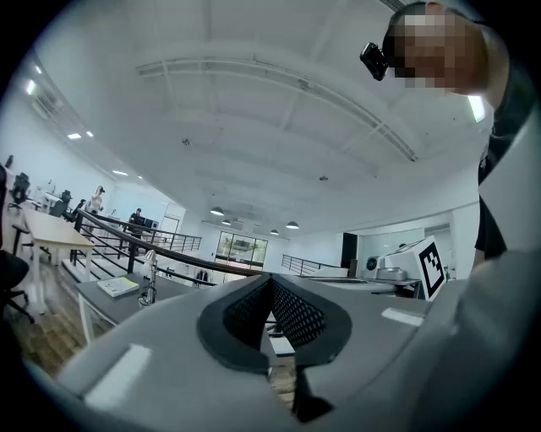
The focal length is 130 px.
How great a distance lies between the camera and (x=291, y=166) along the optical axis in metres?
3.47

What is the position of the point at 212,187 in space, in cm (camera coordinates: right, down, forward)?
(-251.8, -111.8, 517.9)

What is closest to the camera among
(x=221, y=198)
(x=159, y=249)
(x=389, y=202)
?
(x=159, y=249)

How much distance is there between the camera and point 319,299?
6.6 cm

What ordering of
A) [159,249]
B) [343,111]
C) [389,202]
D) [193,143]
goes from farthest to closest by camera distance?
1. [193,143]
2. [389,202]
3. [343,111]
4. [159,249]

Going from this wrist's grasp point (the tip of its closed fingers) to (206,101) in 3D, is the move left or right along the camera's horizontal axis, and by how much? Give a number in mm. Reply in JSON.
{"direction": "left", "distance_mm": 1285}

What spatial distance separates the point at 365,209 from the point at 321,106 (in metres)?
3.01

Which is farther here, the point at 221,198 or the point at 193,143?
the point at 221,198

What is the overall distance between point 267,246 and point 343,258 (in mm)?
4360

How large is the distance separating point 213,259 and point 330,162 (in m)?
7.42

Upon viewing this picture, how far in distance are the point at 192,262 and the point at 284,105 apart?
111.60 inches

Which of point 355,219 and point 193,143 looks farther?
point 355,219

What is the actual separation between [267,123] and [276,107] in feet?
1.39

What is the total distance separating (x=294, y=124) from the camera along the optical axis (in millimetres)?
2272

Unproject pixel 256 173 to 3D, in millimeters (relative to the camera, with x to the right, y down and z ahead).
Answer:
(-460, -1295, 3979)

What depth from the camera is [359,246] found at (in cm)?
437.6

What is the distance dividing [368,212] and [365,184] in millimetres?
871

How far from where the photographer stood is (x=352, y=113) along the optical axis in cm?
152.6

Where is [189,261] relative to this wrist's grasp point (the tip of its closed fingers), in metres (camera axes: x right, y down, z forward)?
(-0.852, 0.454, 1.041)

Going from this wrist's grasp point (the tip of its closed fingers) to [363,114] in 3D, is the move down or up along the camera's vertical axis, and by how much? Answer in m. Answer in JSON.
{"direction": "up", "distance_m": 1.649}

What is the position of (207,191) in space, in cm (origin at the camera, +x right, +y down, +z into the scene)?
(-295.8, -101.0, 555.9)

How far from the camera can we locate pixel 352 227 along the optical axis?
3638 millimetres

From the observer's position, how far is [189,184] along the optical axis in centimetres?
438.6

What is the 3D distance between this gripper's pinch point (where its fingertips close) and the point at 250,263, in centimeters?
765.5

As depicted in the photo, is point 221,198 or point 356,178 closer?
point 356,178

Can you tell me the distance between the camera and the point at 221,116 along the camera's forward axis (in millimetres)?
2254

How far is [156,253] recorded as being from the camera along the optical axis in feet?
3.54
